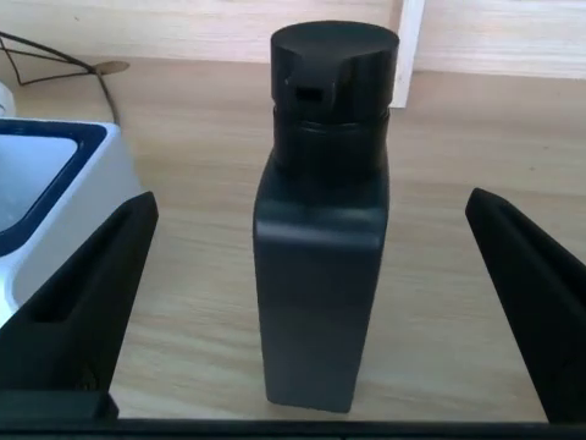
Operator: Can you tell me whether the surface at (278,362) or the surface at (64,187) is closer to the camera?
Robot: the surface at (278,362)
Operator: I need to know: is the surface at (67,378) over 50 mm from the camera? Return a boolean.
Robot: true
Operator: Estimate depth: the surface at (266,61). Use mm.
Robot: 480 mm
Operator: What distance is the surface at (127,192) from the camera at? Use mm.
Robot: 227 mm
